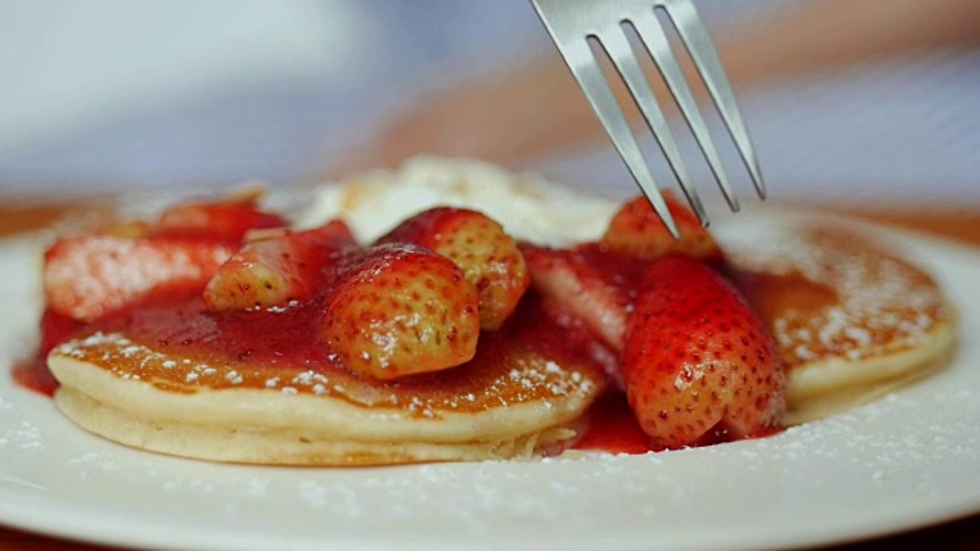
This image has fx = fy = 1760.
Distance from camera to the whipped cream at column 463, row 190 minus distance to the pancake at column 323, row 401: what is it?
Something like 9.9 cm.
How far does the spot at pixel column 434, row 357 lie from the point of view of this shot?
30.9 cm from the camera.
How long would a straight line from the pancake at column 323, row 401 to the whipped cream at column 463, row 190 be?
The distance is about 11.0 cm.
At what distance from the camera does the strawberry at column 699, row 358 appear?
The camera is 32.0 cm from the strawberry at column 699, row 358.
